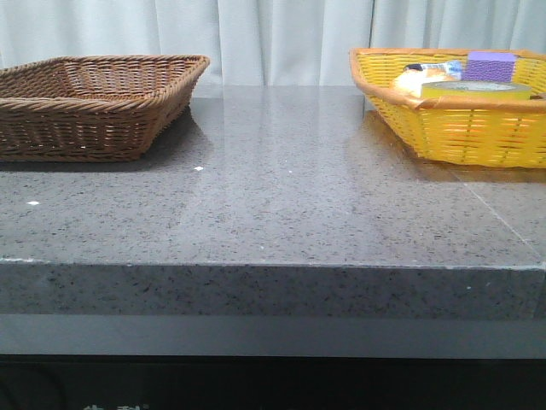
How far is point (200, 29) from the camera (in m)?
0.80
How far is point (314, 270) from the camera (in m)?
0.25
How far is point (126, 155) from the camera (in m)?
0.41
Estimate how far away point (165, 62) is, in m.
0.66
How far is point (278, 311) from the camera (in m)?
0.26
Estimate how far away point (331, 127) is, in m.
0.86
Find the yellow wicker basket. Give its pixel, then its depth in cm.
(502, 131), 34.4 cm
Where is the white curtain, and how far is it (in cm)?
(244, 43), 80.0 cm
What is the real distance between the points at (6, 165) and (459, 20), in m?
0.77
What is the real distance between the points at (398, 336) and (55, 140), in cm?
34.0
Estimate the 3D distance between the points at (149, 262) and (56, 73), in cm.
51.1
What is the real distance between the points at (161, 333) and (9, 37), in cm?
78.7
